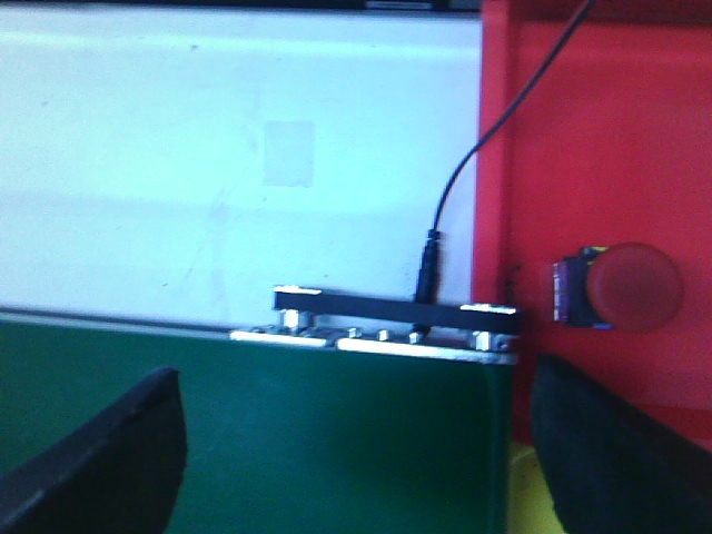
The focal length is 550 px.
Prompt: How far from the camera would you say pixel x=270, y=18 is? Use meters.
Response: 0.340 m

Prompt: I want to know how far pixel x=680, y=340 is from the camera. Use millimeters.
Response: 298 mm

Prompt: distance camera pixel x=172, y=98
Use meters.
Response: 0.340 m

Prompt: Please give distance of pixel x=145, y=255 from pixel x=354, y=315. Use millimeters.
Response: 145 mm

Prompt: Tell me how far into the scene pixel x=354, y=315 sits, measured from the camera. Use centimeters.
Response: 26.1 cm

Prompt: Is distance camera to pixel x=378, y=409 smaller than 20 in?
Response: yes

